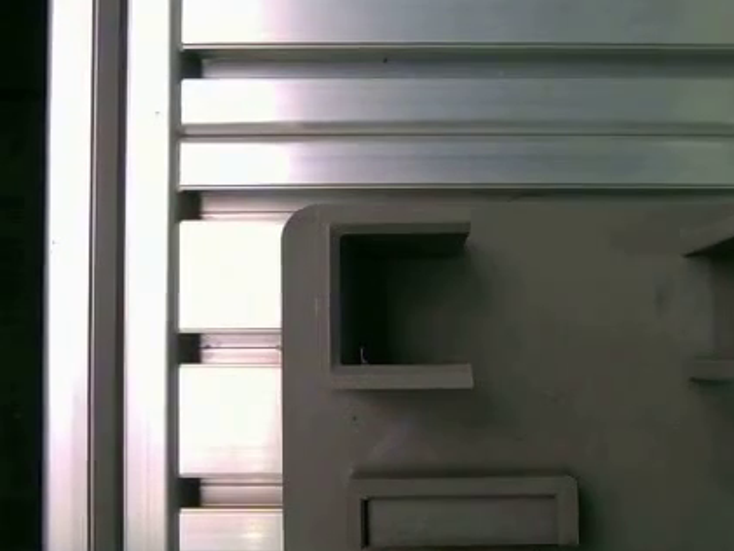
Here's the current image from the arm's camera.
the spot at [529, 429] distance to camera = 180 millimetres
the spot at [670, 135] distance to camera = 194 millimetres
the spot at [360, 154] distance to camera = 198 millimetres
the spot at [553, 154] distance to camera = 195 millimetres
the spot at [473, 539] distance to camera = 168 millimetres
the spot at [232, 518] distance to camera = 190 millimetres
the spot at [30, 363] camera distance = 1079 millimetres
